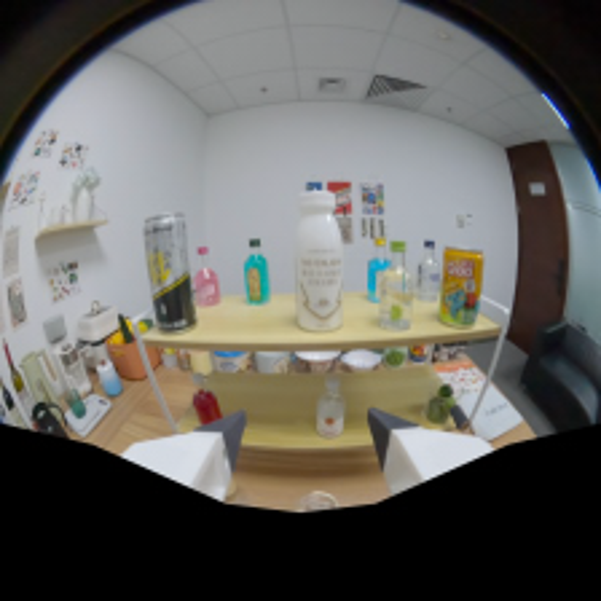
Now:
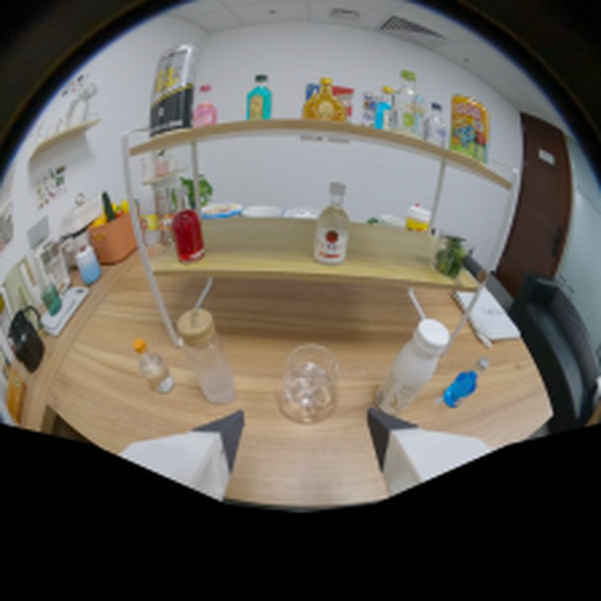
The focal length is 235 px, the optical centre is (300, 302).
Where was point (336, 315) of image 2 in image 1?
[344, 451]
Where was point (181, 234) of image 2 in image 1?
[202, 413]
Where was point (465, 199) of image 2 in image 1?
hidden
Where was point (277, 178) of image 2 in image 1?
[287, 285]
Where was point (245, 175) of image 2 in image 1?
hidden
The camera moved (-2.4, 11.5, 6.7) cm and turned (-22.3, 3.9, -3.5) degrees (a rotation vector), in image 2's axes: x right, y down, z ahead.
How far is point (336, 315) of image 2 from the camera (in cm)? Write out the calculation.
Same point in image 1: (344, 451)
Lens distortion: too large to triangulate
Depth ≈ 45.7 cm
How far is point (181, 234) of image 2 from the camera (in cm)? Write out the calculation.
Same point in image 1: (202, 413)
Lens distortion: too large to triangulate
Depth ≈ 25.5 cm
